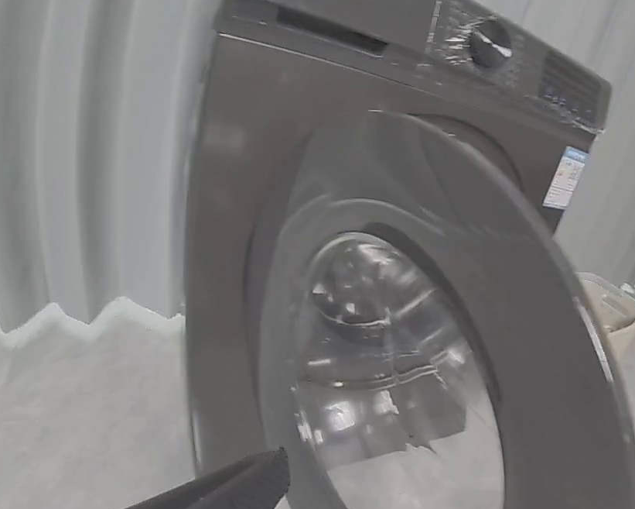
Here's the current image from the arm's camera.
(1) When you look at this picture and think about how far things are from the camera, which would you say is nearer, the spot at pixel (128,218) or the spot at pixel (204,286)?
[A] the spot at pixel (128,218)
[B] the spot at pixel (204,286)
Solution: [B] the spot at pixel (204,286)
(2) Is the spot at pixel (290,100) or is the spot at pixel (168,434) the farther one from the camera?
[A] the spot at pixel (290,100)
[B] the spot at pixel (168,434)
Solution: [B] the spot at pixel (168,434)
(3) Let me know the depth of the spot at pixel (148,56).
[A] 806 mm
[B] 237 mm
[C] 437 mm
Solution: [A] 806 mm
(4) Would you say the spot at pixel (497,63) is behind the spot at pixel (623,307), depth-wise, from the camera's view?
[A] Yes
[B] No
Solution: [B] No
(5) In the actual world, the spot at pixel (148,56) is how far from the spot at pixel (168,434)?
[A] 343 mm
[B] 749 mm
[C] 157 mm
Solution: [B] 749 mm
(6) What's the 3D distance the spot at pixel (623,307) to the spot at pixel (290,100)?
[A] 1130 mm
[B] 573 mm
[C] 290 mm
Solution: [A] 1130 mm
(7) If you measured straight from the spot at pixel (497,63) to the spot at pixel (204,286) with a ruler, what would you get?
[A] 1789 mm
[B] 443 mm
[C] 890 mm
Solution: [B] 443 mm
